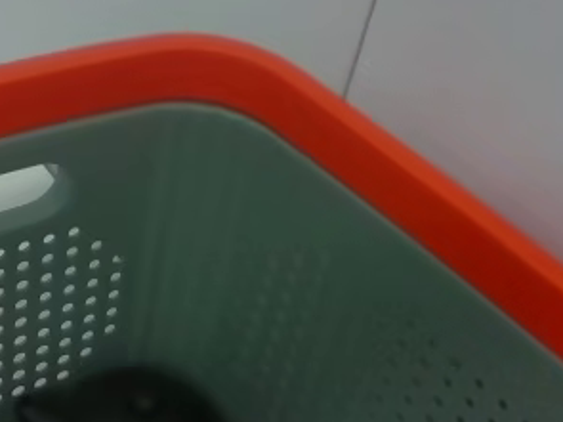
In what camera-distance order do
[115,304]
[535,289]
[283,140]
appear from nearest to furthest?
[535,289] → [283,140] → [115,304]

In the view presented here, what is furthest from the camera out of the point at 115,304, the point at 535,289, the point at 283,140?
the point at 115,304

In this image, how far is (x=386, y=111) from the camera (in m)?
0.41

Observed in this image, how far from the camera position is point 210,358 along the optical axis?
48.9 centimetres

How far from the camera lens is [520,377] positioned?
367mm

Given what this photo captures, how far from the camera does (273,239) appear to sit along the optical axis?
429mm

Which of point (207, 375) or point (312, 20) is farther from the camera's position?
point (207, 375)

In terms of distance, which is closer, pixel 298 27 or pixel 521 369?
pixel 521 369

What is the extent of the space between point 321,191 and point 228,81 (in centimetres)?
5.2

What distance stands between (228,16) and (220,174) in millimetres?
78

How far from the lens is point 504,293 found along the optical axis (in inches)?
14.20

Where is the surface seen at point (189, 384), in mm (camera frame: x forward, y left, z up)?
(479, 38, -72)

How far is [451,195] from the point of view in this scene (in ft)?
1.20

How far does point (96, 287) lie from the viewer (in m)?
0.46

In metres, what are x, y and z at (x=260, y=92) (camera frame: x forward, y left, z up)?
(0.405, 0.007, 0.042)

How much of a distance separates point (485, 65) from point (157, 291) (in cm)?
17.8

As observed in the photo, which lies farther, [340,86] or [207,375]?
[207,375]

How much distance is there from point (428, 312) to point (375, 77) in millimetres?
85

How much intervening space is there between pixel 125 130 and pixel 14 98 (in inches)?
1.92

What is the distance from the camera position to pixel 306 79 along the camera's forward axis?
0.40 metres

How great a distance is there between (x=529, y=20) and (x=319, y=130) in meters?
0.08

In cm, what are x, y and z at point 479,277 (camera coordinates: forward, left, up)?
(36.5, -6.2, -2.1)

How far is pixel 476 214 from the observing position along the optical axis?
36.1 cm
